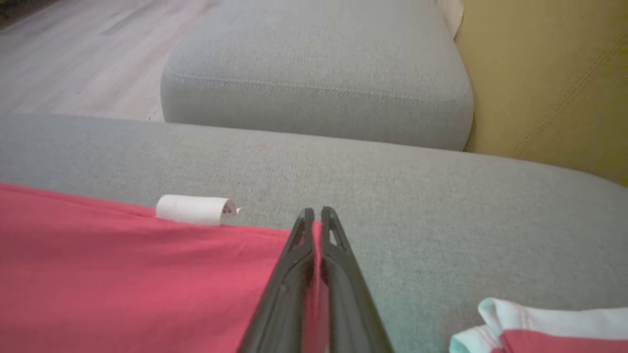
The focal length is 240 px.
<question>For this image, determine the depth of point (151, 159).
(1) 87.2 centimeters
(2) 22.6 centimeters
(3) 35.4 centimeters
(4) 55.5 centimeters</question>
<answer>(2) 22.6 centimeters</answer>
<question>Looking at this photo, is point (159, 148) farther from the camera than point (474, 221)?
(1) No
(2) Yes</question>
<answer>(2) Yes</answer>
<question>What's the z-distance of point (135, 165) from the camera?
(1) 34.8 centimeters
(2) 55.7 centimeters
(3) 13.6 centimeters
(4) 21.7 centimeters</question>
<answer>(4) 21.7 centimeters</answer>
<question>How far is it from point (171, 113) over to point (567, 259)?
(1) 287.4 centimeters
(2) 95.4 centimeters
(3) 54.9 centimeters
(4) 165.5 centimeters</question>
<answer>(3) 54.9 centimeters</answer>
<question>Check which of point (171, 113) and point (567, 259) is farther from the camera.
(1) point (171, 113)
(2) point (567, 259)</question>
<answer>(1) point (171, 113)</answer>
